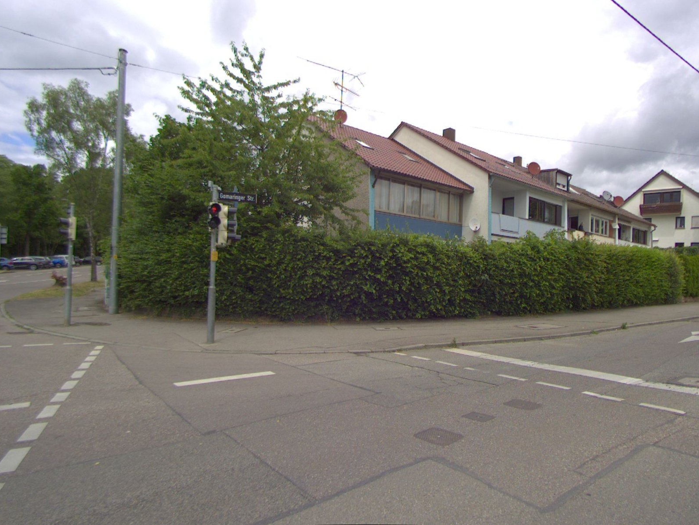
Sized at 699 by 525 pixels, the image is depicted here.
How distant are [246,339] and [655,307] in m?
17.7

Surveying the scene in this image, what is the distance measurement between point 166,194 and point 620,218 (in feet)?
114

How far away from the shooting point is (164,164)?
47.1ft

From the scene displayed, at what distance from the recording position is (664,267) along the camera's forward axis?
69.0 feet

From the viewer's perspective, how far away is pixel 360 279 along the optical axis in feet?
42.8

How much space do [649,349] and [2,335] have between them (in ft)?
46.8

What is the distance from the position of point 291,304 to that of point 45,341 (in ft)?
19.9

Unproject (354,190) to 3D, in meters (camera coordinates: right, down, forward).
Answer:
(0.22, -2.61, 16.35)

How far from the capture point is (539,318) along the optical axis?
14.1m

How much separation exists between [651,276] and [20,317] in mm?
25322

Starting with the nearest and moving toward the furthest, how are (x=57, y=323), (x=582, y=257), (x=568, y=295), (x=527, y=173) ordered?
1. (x=57, y=323)
2. (x=582, y=257)
3. (x=568, y=295)
4. (x=527, y=173)

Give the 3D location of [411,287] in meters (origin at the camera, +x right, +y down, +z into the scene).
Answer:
(1.97, 0.77, 13.63)

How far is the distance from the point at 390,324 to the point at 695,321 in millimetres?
10985

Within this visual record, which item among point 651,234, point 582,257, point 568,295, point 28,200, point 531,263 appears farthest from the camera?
point 28,200

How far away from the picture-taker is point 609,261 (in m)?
18.2

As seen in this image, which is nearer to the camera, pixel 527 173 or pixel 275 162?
pixel 275 162

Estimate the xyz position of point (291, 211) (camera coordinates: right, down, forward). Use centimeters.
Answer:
(-187, -159, 1408)

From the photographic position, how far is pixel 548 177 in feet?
98.2

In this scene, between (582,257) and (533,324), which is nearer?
(533,324)

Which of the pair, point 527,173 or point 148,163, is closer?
point 148,163

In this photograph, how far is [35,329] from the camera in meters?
11.5

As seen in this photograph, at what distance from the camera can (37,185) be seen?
60.0 metres

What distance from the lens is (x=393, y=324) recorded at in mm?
12310
